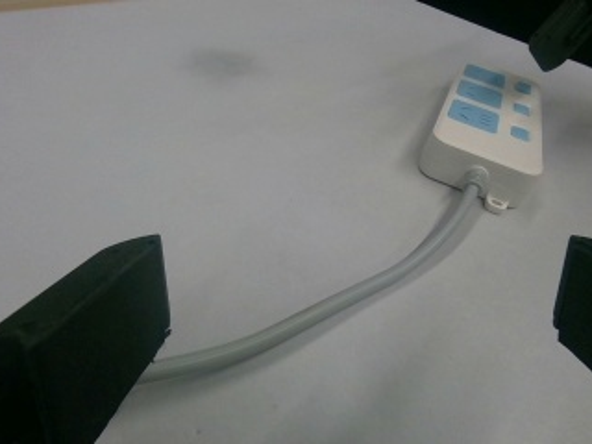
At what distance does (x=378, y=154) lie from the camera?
274 millimetres

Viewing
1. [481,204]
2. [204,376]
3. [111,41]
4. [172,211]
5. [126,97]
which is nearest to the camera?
[204,376]

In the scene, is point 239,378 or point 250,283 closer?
point 239,378

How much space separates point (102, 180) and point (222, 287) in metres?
0.097

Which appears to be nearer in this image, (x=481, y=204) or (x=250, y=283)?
(x=250, y=283)

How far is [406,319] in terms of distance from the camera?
0.593ft

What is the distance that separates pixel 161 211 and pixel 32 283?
64 millimetres

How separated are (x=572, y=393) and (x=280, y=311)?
5.12 inches

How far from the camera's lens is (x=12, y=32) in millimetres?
329

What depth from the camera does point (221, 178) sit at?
23.6 centimetres

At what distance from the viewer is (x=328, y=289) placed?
18.8cm

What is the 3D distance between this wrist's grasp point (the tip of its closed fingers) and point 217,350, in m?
0.076

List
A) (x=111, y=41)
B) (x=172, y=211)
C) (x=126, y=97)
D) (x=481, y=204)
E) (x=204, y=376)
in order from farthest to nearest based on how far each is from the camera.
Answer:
(x=111, y=41) > (x=126, y=97) > (x=481, y=204) > (x=172, y=211) > (x=204, y=376)

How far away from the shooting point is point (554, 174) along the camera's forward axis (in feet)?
0.933

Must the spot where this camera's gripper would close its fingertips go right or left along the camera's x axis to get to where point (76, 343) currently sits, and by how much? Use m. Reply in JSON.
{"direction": "left", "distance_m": 0.050}

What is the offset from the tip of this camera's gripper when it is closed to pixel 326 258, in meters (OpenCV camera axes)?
(-0.002, 0.011, 0.089)

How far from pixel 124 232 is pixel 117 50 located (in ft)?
0.661

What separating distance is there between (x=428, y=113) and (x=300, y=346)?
0.785ft

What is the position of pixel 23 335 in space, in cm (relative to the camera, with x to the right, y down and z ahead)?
(-3.6, 1.5, 5.5)

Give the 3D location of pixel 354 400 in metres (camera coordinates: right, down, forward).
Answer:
(0.022, 0.068, 0.152)

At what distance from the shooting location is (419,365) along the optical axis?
16.5 centimetres

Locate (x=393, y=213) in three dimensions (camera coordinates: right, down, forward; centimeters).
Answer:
(5.7, -0.5, 23.2)

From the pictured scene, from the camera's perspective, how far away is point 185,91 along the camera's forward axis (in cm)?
30.0

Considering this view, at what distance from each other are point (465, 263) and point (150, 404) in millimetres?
162

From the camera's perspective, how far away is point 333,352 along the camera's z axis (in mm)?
166

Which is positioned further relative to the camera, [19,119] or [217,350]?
[19,119]

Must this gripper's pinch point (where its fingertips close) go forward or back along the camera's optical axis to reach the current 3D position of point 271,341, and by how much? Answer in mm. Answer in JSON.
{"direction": "forward", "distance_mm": 51}
